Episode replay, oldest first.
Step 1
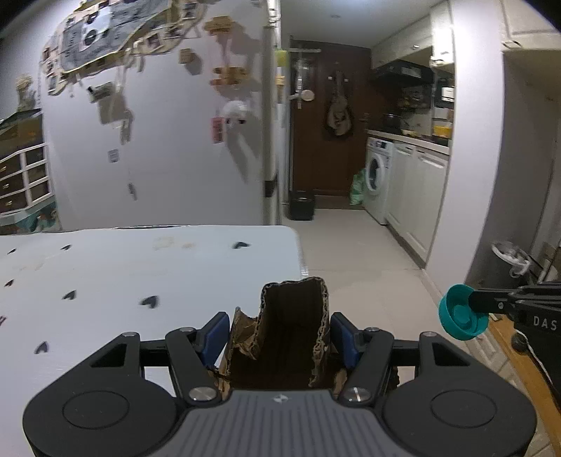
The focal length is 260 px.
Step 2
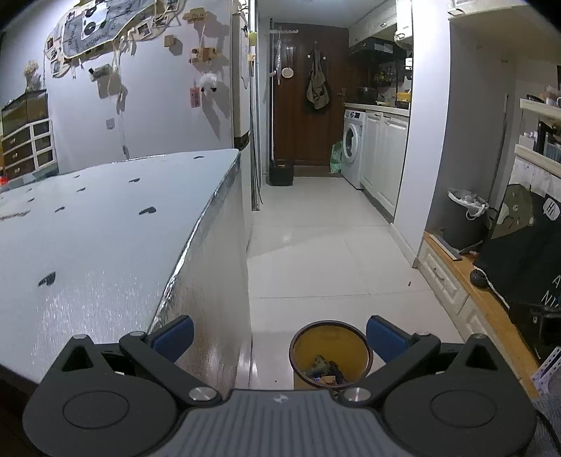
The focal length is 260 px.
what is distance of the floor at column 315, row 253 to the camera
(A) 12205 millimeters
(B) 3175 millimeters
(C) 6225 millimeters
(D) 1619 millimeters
D
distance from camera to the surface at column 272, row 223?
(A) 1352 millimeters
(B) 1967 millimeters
B
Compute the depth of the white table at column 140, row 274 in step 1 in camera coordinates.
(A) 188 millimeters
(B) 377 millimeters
B
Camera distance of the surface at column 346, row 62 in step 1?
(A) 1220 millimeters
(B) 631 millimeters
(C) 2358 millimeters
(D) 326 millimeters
C
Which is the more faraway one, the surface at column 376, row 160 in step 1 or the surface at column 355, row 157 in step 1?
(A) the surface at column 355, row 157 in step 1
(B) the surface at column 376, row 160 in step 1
A
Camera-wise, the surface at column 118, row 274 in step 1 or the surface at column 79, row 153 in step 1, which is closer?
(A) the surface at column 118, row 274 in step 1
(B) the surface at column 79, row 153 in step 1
A
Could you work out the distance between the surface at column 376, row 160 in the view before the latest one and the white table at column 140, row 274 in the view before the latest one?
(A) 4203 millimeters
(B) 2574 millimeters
B
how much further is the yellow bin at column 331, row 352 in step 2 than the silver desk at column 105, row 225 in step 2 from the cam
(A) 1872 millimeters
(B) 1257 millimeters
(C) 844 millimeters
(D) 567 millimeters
D
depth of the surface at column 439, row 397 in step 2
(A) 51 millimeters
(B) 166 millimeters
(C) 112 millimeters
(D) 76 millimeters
A
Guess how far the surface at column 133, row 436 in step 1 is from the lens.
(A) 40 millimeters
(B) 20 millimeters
A
